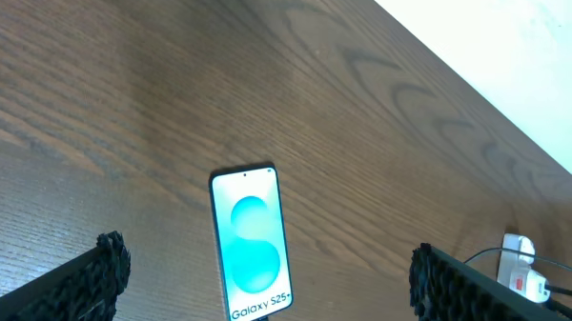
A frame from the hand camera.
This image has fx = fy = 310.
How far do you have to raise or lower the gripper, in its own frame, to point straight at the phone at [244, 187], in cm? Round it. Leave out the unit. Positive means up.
-10
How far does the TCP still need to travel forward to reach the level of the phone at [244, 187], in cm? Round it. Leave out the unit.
20
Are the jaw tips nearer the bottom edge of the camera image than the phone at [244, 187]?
yes
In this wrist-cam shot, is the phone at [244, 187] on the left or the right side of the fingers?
left
